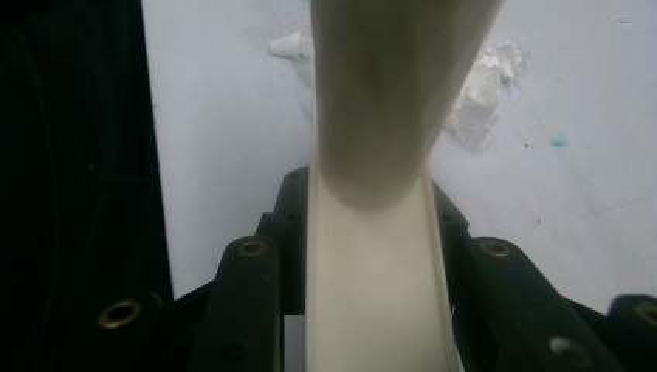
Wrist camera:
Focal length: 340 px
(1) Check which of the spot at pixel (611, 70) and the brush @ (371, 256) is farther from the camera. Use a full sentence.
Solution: Looking at the spot at pixel (611, 70) and the brush @ (371, 256), the one further back is the spot at pixel (611, 70).
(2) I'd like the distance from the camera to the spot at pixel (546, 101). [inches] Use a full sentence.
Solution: The camera sees the spot at pixel (546, 101) at a depth of 8.6 inches.
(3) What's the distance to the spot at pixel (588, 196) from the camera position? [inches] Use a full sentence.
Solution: From the viewpoint of this photo, the spot at pixel (588, 196) is 7.5 inches away.
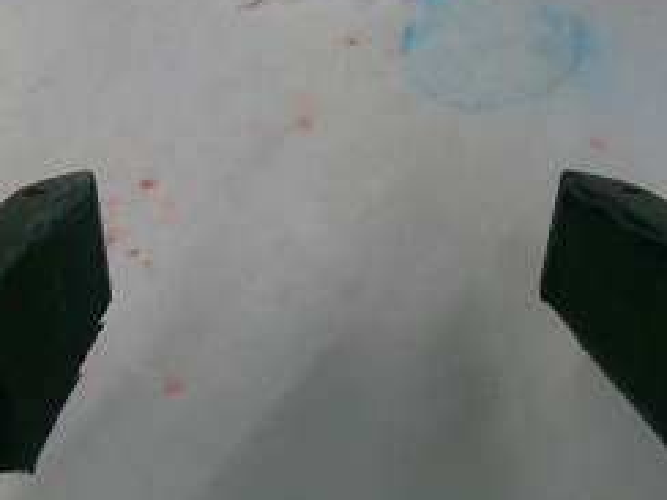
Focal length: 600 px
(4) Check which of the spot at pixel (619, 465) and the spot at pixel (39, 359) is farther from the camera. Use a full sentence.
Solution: Looking at the spot at pixel (619, 465) and the spot at pixel (39, 359), the one further back is the spot at pixel (619, 465).
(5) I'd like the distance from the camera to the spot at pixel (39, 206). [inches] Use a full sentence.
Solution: The camera sees the spot at pixel (39, 206) at a depth of 3.4 inches.
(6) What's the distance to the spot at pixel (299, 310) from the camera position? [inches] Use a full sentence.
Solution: From the viewpoint of this photo, the spot at pixel (299, 310) is 5.3 inches away.
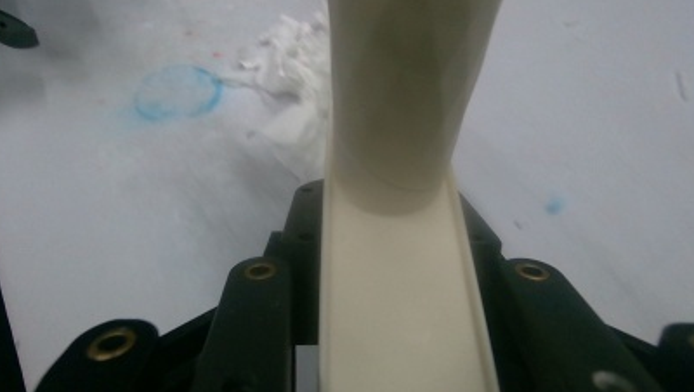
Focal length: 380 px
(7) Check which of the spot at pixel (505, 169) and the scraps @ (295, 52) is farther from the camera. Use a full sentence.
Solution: Looking at the spot at pixel (505, 169) and the scraps @ (295, 52), the one further back is the scraps @ (295, 52).
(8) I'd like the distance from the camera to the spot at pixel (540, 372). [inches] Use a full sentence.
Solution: The camera sees the spot at pixel (540, 372) at a depth of 2.1 inches.
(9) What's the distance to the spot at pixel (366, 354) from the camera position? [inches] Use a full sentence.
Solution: From the viewpoint of this photo, the spot at pixel (366, 354) is 2.6 inches away.
